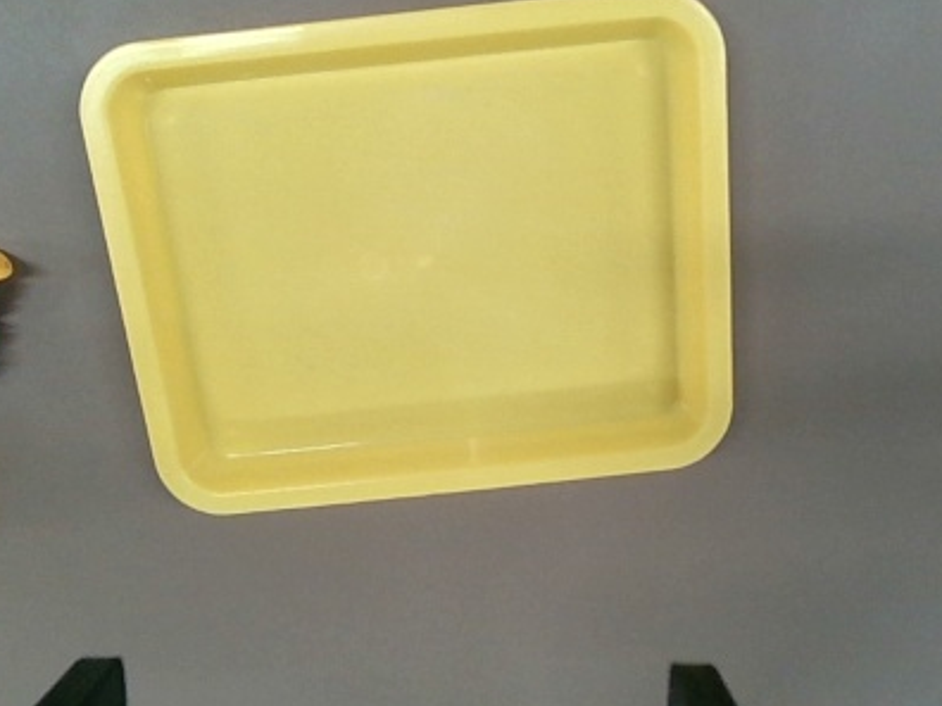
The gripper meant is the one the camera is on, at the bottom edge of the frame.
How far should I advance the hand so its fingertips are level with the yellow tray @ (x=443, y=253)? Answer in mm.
371 mm along the approach axis.
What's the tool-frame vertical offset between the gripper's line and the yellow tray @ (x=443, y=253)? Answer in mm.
Jog 73 mm up.
